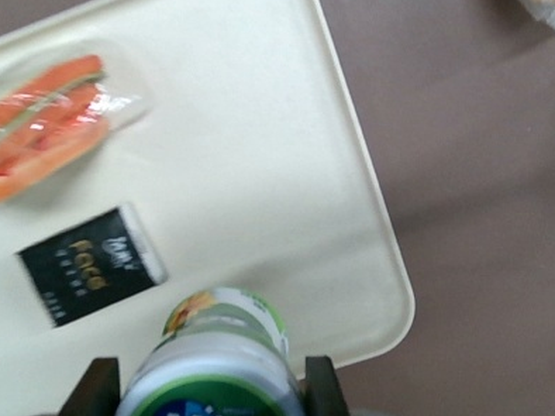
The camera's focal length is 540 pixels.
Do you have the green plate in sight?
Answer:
no
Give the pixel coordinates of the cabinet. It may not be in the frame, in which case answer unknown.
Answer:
unknown
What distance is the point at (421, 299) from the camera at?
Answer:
The camera sees the point at (421, 299) at a depth of 362 millimetres.
